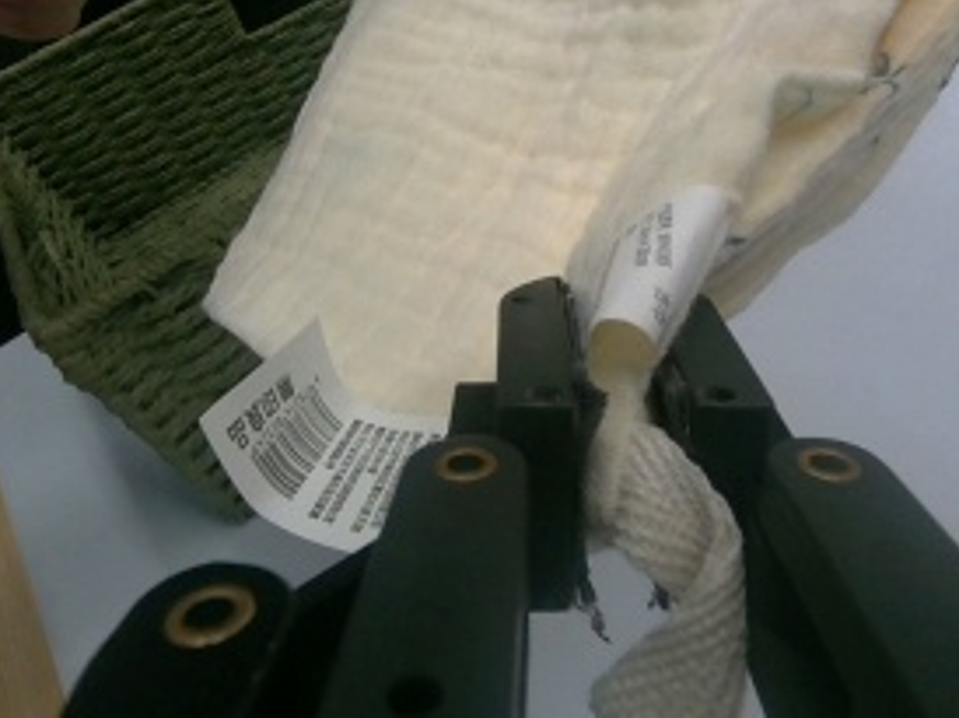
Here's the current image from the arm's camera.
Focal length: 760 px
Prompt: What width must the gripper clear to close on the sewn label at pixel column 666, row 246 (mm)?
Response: It's about 12 mm across.

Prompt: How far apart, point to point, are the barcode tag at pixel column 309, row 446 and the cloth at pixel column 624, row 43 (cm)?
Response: Approximately 9.7 cm.

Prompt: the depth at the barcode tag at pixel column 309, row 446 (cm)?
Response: Somewhere near 13.8 cm.

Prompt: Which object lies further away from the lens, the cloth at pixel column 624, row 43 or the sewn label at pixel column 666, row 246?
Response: That's the cloth.

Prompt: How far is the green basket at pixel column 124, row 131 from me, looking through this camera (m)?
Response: The camera is 0.441 m from the green basket at pixel column 124, row 131.

